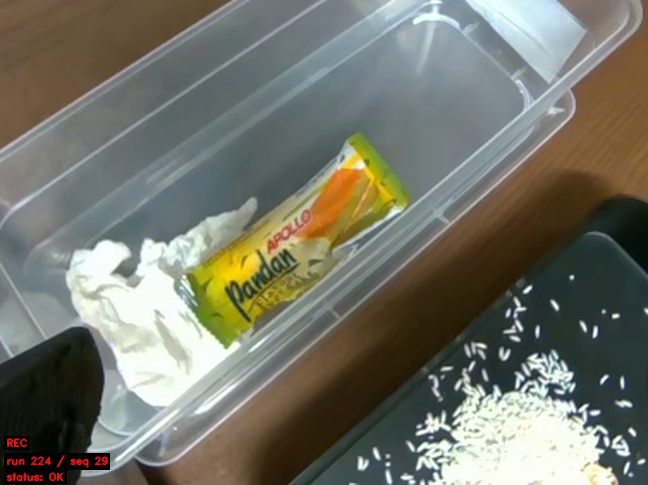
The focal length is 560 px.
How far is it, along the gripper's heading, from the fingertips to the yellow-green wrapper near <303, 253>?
189 millimetres in the pointing direction.

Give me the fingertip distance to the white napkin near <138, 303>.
215 millimetres in a straight line.

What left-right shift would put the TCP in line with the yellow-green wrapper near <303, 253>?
Roughly 35 millimetres to the left.

